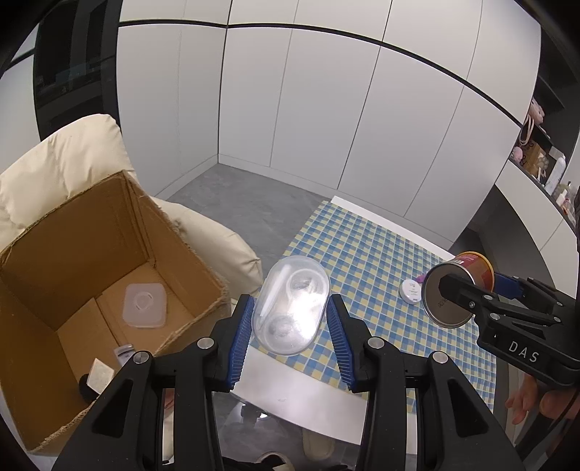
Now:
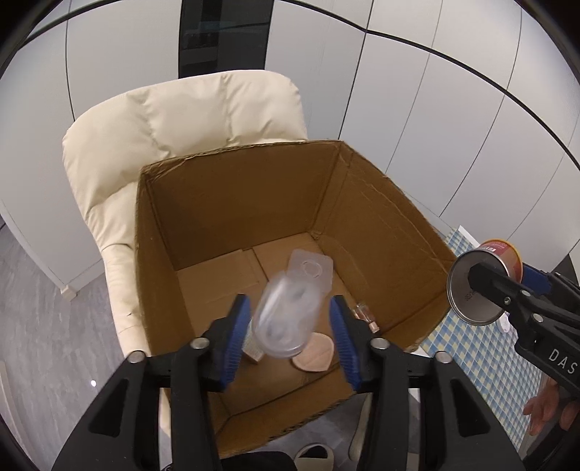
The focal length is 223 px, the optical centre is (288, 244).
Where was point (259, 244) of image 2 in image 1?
[107, 288]
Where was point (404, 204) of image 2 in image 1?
[163, 218]
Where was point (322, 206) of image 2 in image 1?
[141, 235]
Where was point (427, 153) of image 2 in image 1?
[307, 130]
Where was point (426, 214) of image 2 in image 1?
[323, 190]
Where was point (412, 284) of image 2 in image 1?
[209, 301]
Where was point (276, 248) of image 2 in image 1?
[120, 287]
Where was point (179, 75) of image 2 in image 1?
[41, 137]
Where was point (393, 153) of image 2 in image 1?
[272, 140]
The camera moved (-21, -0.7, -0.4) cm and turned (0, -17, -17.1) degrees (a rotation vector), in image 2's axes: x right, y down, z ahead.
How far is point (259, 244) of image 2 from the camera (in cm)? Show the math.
Same point in image 1: (107, 288)
Lens distortion: too large to triangulate
Estimated depth ≈ 43.5 cm
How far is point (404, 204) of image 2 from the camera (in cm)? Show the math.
Same point in image 1: (163, 218)
Lens distortion: too large to triangulate
Estimated depth ≈ 26.1 cm
